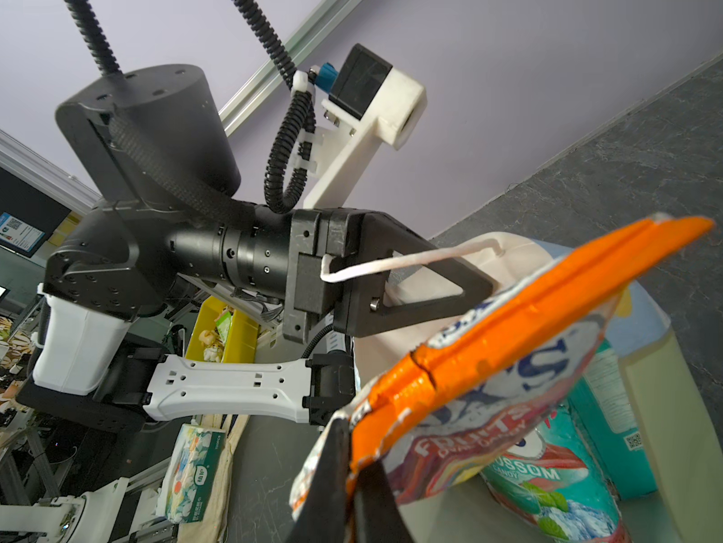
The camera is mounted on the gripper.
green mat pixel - Can't see any green mat
3D dist the spot at (693, 335) to the spot at (336, 358) - 37.6 centimetres
spatial distance the teal pouch at (551, 484) to the spot at (66, 316) - 34.7 centimetres
